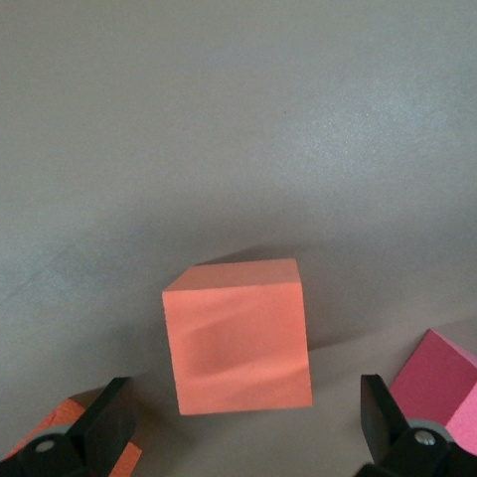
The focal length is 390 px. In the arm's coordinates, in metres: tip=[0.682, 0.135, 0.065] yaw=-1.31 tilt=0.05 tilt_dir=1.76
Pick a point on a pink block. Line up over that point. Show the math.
Pink block: at (444, 387)
Spot straight below the gripper: (251, 366)
Error right in the picture: about 0.097 m
Error up in the picture: about -0.020 m
Picture right, in the arm's axes = (cos(yaw), sin(yaw)) = (cos(-1.31), sin(-1.31)) = (0.258, -0.966)
Picture up, in the arm's axes = (-sin(yaw), cos(yaw)) = (0.966, 0.258)
Move = error right * picture right + error up * picture up = 0.097 * (0.258, -0.966) + (-0.020) * (0.966, 0.258) = (0.006, -0.099) m
Target = tip + move = (0.682, 0.135) + (0.006, -0.099) = (0.688, 0.036) m
Distance to move = sqrt(0.006^2 + (-0.099)^2) = 0.099 m
Lined up before moving (within 0.02 m)? 0.099 >= 0.02, so no
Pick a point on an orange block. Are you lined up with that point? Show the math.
Orange block: at (235, 315)
Spot straight below the gripper: (251, 366)
Error right in the picture: about -0.007 m
Error up in the picture: about 0.025 m
Picture right, in the arm's axes = (cos(yaw), sin(yaw)) = (cos(-1.31), sin(-1.31)) = (0.258, -0.966)
Picture up, in the arm's axes = (-sin(yaw), cos(yaw)) = (0.966, 0.258)
Move = error right * picture right + error up * picture up = -0.007 * (0.258, -0.966) + 0.025 * (0.966, 0.258) = (0.022, 0.013) m
Target = tip + move = (0.682, 0.135) + (0.022, 0.013) = (0.704, 0.148) m
Distance to move = sqrt(0.022^2 + 0.013^2) = 0.026 m
Lined up (within 0.02 m)? 0.026 >= 0.02, so no
